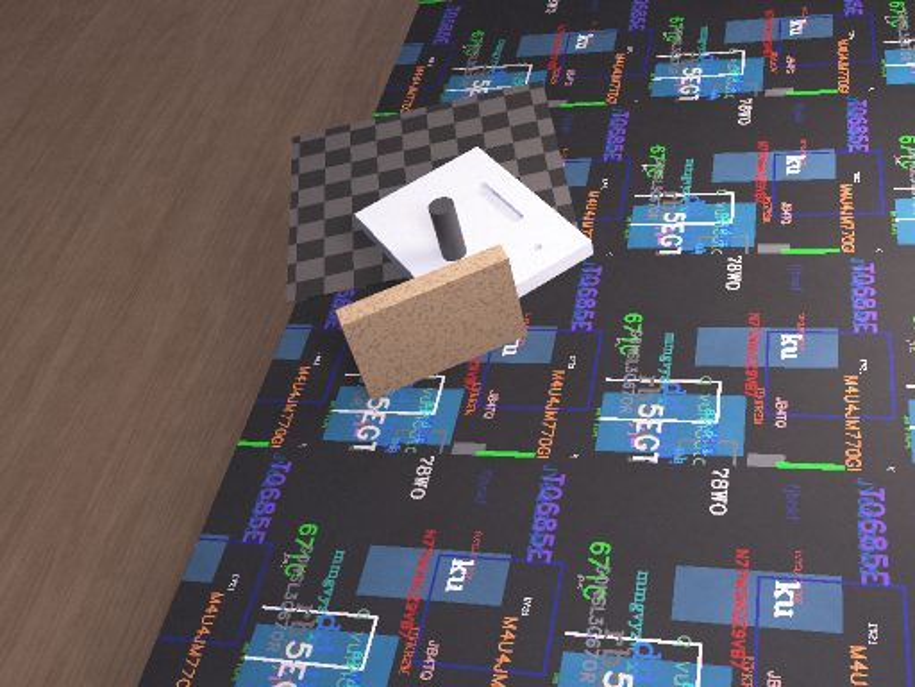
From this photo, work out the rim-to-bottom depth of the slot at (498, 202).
7 mm
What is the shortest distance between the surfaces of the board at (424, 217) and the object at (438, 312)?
14 mm
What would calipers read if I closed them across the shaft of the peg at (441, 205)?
25 mm
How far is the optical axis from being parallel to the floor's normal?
45°
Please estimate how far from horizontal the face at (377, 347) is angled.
90°
